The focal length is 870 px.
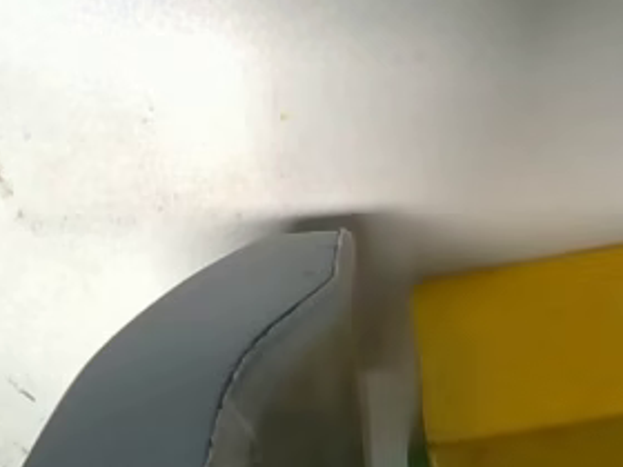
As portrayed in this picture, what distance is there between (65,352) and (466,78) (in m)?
0.087

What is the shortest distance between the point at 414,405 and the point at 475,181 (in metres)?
0.049

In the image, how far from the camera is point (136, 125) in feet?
0.452

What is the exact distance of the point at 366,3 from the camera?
127 mm

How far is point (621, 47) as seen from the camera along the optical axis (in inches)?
5.11

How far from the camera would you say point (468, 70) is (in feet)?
0.433

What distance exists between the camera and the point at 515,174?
14.1cm

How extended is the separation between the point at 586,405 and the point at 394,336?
0.047 metres

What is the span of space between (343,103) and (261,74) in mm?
13

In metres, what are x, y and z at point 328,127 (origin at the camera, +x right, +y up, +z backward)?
(0.003, 0.016, -0.137)

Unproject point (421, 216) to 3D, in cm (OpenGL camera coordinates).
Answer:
(1.8, 0.3, -14.5)

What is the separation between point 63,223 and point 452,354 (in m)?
0.068

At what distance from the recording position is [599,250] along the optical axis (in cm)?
14.6

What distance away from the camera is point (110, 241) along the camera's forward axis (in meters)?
0.148

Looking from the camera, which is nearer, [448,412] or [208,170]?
[448,412]

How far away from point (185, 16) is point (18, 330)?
67 mm

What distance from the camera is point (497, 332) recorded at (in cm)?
13.3

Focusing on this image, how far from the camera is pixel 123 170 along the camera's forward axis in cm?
14.2

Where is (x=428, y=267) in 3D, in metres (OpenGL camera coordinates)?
(0.020, -0.006, -0.150)
